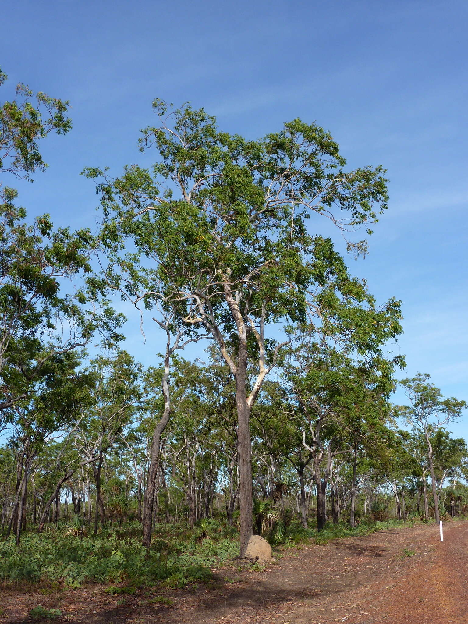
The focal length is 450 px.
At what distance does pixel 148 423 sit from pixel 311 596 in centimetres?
2935

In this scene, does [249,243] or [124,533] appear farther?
[124,533]

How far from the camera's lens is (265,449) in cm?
3806

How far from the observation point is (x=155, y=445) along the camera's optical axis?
1930 cm

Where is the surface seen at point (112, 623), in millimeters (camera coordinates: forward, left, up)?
(8742, 2374, -6106)

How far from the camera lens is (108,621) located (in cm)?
884

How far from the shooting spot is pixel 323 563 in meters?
17.7

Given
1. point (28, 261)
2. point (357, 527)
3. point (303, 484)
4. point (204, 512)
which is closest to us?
point (28, 261)

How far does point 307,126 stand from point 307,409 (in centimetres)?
1790

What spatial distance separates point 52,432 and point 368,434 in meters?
21.4

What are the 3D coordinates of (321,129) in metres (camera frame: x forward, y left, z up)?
(19.98, -3.92, 8.17)

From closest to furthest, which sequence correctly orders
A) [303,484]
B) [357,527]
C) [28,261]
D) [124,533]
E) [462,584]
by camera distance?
[462,584] < [28,261] < [124,533] < [357,527] < [303,484]

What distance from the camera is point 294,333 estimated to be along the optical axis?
94.7 feet

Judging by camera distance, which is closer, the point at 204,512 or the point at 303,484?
the point at 303,484

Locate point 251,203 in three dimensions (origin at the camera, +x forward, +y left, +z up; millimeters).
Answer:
(19625, -771, 4792)

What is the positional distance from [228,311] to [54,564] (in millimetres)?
12423

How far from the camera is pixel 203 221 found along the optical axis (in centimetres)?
1848

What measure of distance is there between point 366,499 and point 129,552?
6982cm

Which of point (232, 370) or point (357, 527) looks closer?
point (232, 370)

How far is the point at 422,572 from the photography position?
12.9 meters

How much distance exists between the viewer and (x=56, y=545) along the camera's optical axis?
752 inches

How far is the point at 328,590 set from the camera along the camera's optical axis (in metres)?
12.7

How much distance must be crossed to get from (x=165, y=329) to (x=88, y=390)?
9732 mm
